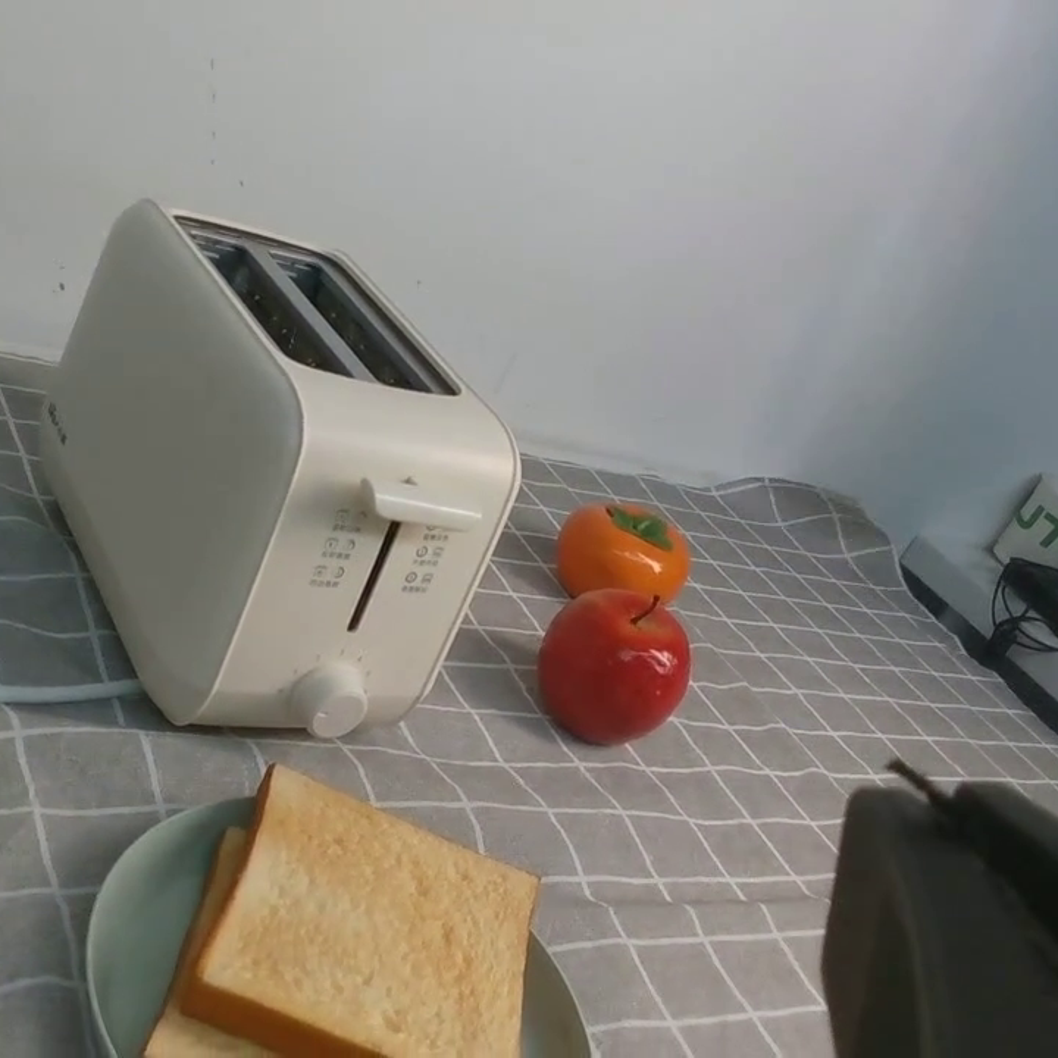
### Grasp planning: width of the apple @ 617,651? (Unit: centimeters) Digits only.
7.5

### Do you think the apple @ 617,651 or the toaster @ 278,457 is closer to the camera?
toaster

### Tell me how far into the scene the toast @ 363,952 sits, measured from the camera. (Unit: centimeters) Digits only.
42.1

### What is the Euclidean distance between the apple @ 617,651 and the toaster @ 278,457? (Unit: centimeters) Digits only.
23.6

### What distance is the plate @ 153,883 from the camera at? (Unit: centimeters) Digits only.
44.0

